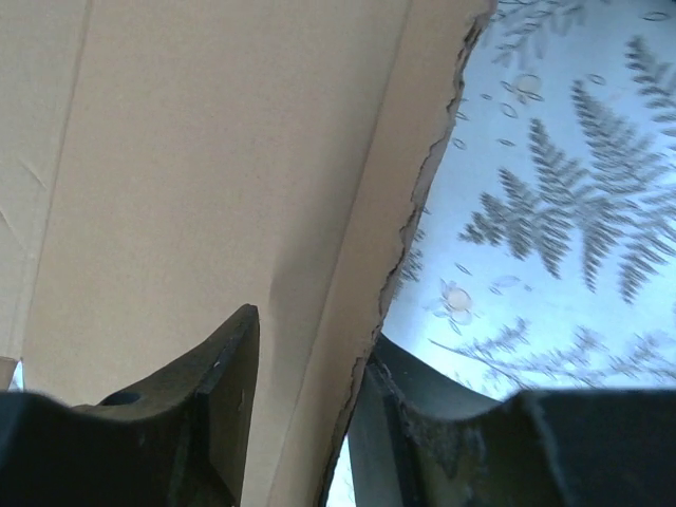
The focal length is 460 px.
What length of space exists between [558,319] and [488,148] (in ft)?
0.24

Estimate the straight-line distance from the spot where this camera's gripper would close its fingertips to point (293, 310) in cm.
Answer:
0.6

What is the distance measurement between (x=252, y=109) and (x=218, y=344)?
8.6 centimetres

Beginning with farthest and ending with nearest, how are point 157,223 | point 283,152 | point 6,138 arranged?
point 6,138, point 157,223, point 283,152

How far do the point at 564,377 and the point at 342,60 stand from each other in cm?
15.3

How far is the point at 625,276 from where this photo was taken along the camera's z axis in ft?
0.58

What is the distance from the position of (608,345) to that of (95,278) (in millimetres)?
214

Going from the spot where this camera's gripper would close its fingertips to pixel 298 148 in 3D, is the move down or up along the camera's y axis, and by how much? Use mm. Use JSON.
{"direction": "up", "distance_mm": 54}

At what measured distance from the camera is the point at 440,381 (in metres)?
0.09

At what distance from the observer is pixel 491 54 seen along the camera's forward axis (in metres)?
0.18

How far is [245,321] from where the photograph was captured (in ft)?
0.41

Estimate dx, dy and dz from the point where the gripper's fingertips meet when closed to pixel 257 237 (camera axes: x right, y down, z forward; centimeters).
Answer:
(-1.5, -2.6, 1.0)

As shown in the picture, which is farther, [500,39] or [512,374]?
[512,374]

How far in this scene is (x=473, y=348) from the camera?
0.685ft

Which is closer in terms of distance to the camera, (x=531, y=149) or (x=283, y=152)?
(x=283, y=152)

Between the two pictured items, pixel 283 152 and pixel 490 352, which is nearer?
pixel 283 152

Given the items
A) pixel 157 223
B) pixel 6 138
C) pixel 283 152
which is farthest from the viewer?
pixel 6 138

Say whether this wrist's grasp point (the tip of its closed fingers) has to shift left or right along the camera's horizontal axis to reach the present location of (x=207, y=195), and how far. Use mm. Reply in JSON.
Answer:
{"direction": "left", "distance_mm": 35}

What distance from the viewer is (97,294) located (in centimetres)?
19.5

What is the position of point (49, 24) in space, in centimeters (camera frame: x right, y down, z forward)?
(-12.4, -9.8, 18.6)

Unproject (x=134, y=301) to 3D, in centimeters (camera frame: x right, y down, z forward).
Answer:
(-8.6, 2.0, 18.6)

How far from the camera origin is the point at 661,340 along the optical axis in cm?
17.7

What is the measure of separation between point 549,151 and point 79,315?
0.694ft

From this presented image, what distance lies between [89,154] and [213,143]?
0.224 ft

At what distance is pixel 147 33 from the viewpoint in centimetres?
16.9

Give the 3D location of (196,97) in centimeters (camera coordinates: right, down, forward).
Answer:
(-5.1, -5.7, 16.2)

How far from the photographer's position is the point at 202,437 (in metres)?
0.07
